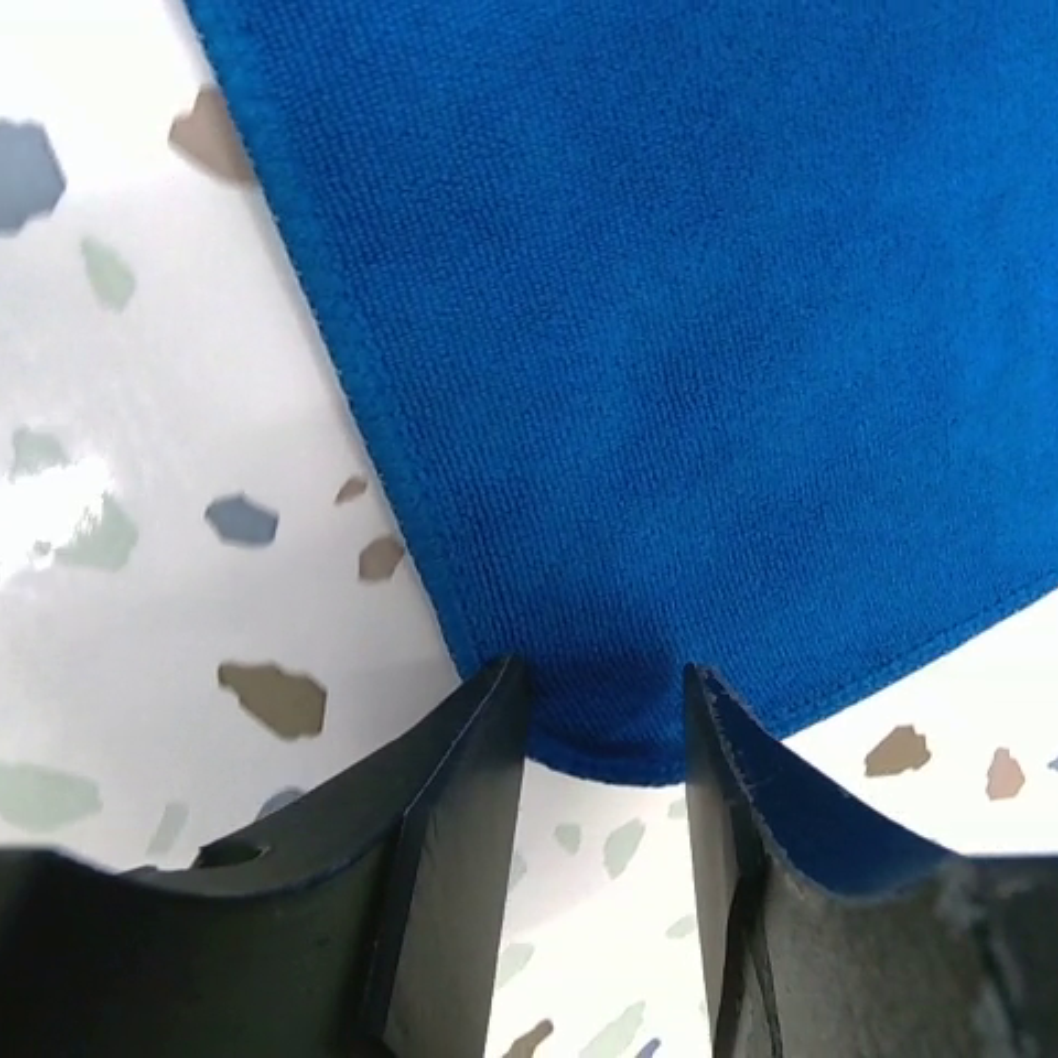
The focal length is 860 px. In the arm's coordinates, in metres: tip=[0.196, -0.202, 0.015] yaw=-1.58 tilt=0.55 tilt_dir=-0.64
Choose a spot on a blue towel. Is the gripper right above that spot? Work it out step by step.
Blue towel: pixel (772, 336)
Spot straight below the gripper: (588, 659)
Offset right in the image ≈ 0.033 m
Offset up in the image ≈ 0.055 m
Image right, in the arm's axes = (cos(yaw), sin(yaw)) = (cos(-1.58), sin(-1.58)) = (-0.009, -1.000)
Image up, in the arm's axes = (-sin(yaw), cos(yaw)) = (1.000, -0.009)
Move = offset right * image right + offset up * image up = 0.033 * (-0.009, -1.000) + 0.055 * (1.000, -0.009) = (0.055, -0.033) m
New position = tip + move = (0.196, -0.202) + (0.055, -0.033) = (0.251, -0.235) m
Length of the move = sqrt(0.055^2 + (-0.033)^2) = 0.064 m
Lined up (within 0.02 m)? 0.064 >= 0.02, so no
